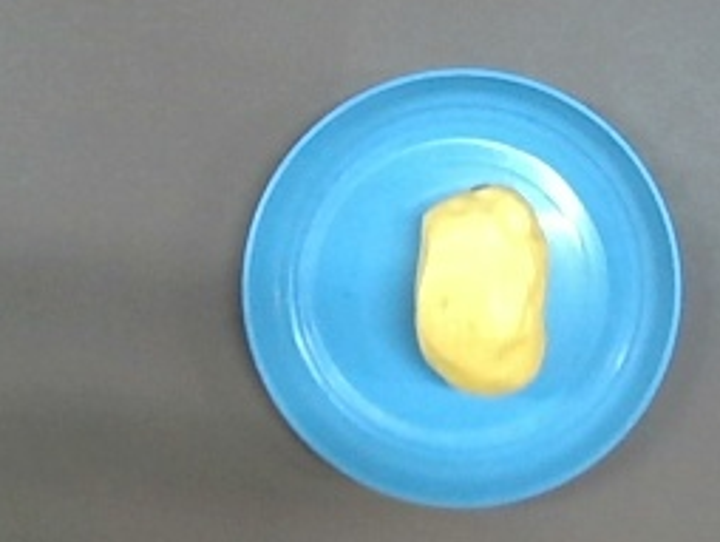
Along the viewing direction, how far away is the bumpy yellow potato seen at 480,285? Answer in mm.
464
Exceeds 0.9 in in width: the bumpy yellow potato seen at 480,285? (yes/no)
Yes.
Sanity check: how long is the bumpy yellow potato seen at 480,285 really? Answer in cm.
8.8
